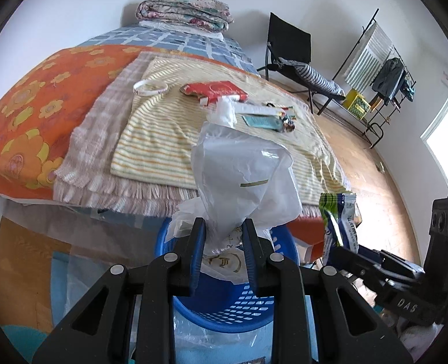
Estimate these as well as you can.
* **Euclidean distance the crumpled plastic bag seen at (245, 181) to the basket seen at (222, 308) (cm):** 41.6
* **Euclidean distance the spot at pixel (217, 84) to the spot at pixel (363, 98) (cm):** 225.2
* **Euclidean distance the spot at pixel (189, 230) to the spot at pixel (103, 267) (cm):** 42.2
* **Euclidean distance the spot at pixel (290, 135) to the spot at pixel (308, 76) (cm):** 83.7
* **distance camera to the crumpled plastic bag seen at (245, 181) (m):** 0.098
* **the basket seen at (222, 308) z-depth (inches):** 14.4
